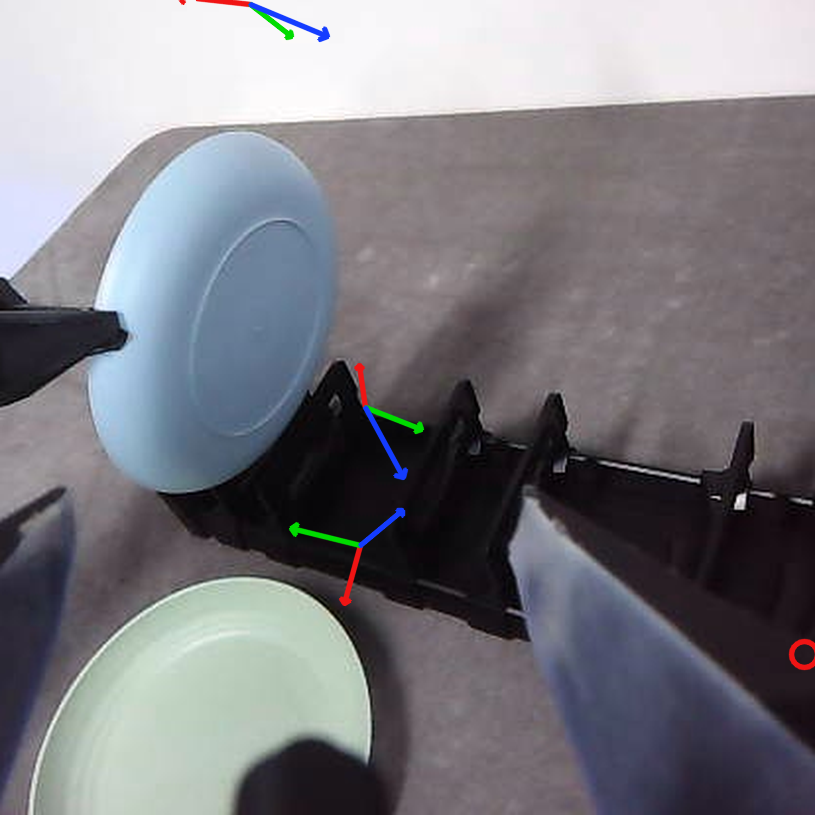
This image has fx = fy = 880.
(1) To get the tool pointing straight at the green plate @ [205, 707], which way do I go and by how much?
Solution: left: 0.052 m and down: 0.313 m
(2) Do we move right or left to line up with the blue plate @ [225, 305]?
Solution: left
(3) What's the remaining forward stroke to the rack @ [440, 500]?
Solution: approximately 0.341 m
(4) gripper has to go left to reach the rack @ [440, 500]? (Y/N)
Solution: N
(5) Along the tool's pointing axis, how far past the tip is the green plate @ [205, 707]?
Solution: approximately 0.288 m
